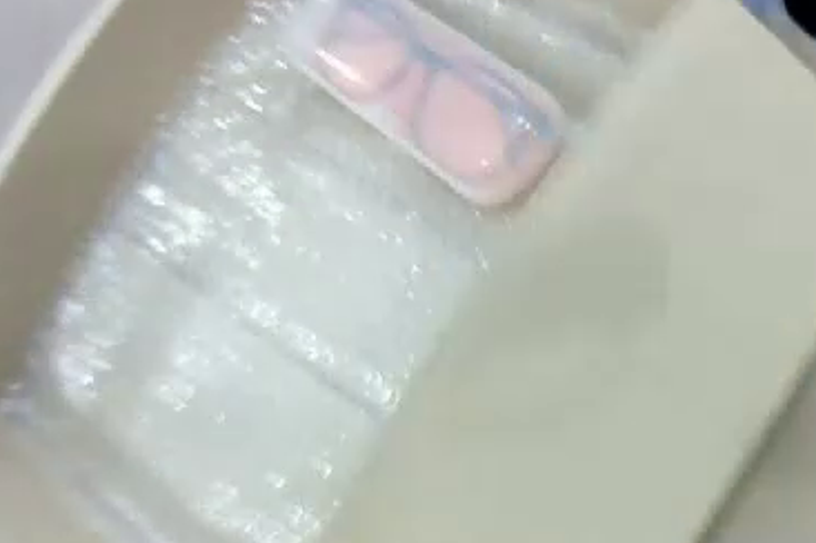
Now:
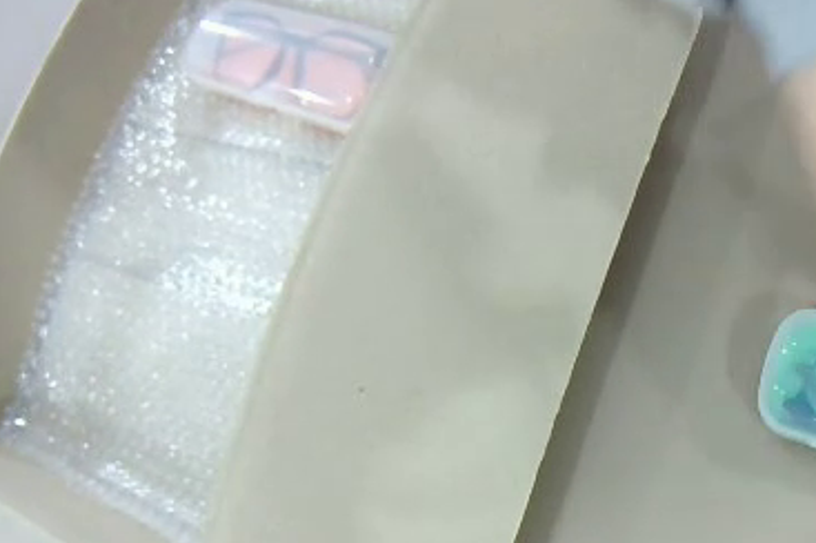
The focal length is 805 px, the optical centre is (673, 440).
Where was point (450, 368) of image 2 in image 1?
out of view
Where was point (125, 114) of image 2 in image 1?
[202, 74]
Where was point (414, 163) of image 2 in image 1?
[569, 313]
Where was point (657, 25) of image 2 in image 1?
out of view
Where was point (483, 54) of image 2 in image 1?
[675, 188]
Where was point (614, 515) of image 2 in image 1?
out of view
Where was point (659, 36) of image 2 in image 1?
out of view
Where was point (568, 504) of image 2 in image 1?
out of view
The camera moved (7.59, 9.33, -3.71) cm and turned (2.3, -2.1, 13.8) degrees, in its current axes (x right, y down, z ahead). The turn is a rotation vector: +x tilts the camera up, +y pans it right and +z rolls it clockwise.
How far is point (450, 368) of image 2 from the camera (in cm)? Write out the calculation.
Match in image 1: out of view, so can't triangulate
Depth by eye ≈ 33.1 cm
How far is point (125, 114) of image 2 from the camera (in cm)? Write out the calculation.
Match in image 1: (202, 74)
Lens distortion: too large to triangulate
Depth by eye ≈ 40.8 cm
